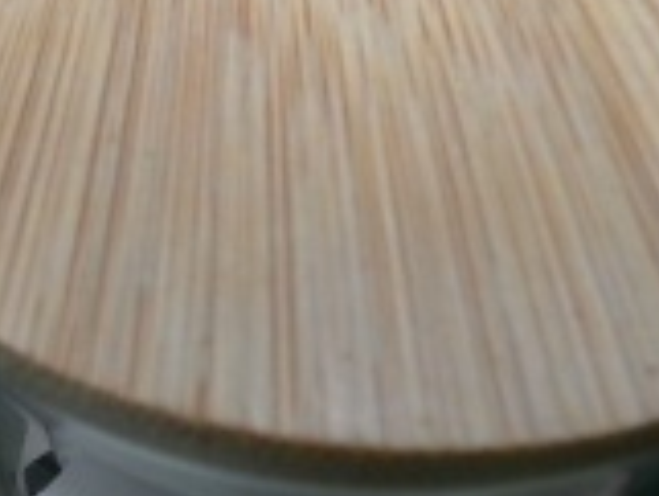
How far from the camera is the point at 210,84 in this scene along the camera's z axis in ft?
0.208

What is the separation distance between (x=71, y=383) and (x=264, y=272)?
0.013 meters

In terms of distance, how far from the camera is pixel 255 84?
0.064m

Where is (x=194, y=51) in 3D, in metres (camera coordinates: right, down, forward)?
(-0.010, -0.015, 0.066)

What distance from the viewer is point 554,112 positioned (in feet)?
0.216

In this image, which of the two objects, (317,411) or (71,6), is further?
(71,6)

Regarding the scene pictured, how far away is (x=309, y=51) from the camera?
0.067 meters

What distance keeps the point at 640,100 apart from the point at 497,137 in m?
0.012

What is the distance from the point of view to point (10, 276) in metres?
0.050

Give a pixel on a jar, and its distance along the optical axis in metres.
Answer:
[362, 428], 0.047 metres

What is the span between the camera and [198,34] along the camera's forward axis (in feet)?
0.220

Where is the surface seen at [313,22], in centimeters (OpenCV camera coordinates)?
(-0.1, -1.8, 7.0)

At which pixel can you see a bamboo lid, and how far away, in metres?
(362, 100), 0.064 metres

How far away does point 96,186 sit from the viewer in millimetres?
55

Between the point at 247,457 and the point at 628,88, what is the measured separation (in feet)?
0.135

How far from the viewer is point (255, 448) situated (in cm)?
4.6
